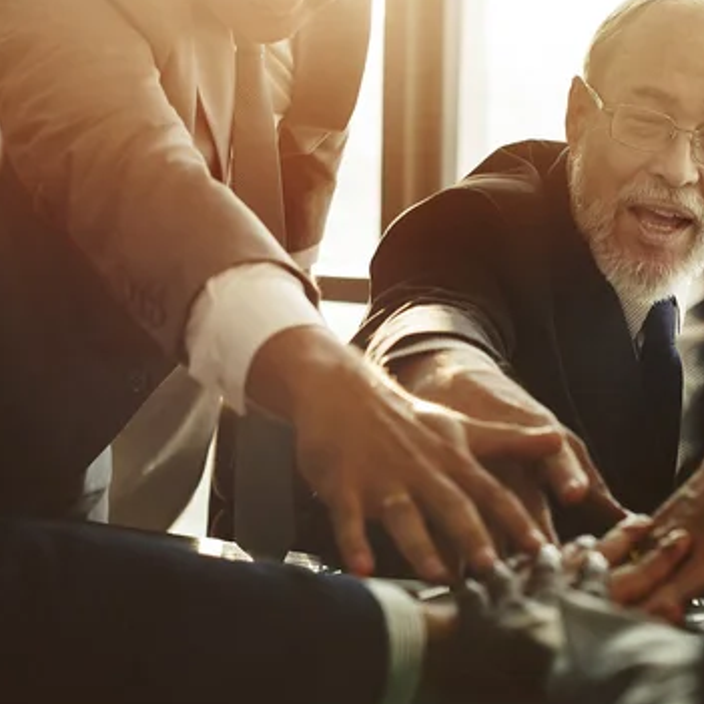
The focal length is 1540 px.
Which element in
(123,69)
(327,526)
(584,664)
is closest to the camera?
(584,664)

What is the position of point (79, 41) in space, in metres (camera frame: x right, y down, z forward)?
(-0.16, -0.19, 0.91)

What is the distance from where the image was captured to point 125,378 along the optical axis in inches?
42.0

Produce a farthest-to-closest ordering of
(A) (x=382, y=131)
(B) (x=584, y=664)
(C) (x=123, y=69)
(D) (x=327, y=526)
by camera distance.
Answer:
(A) (x=382, y=131)
(D) (x=327, y=526)
(C) (x=123, y=69)
(B) (x=584, y=664)

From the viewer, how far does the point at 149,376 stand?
3.58ft

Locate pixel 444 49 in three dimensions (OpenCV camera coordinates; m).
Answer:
(0.13, -0.43, 2.18)

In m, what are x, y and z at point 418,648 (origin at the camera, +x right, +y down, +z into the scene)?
(0.03, 0.12, 0.64)

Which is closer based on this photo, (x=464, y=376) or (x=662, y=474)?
(x=464, y=376)

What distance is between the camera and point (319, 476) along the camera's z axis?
723 mm

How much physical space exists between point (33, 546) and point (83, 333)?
42 centimetres

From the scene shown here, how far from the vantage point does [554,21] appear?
2.01 m

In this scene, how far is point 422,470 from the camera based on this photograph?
690 mm

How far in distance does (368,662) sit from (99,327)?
478 millimetres

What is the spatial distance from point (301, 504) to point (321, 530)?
27 mm

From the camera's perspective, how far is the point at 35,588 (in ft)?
2.03

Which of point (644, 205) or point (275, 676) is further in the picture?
point (644, 205)

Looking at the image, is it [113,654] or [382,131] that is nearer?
[113,654]

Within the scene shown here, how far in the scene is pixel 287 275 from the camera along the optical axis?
78cm

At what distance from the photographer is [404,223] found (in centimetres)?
119

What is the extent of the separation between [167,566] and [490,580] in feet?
0.46

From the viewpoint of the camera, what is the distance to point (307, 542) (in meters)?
1.11

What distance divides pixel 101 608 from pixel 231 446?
69cm

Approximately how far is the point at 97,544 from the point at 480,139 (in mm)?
1665
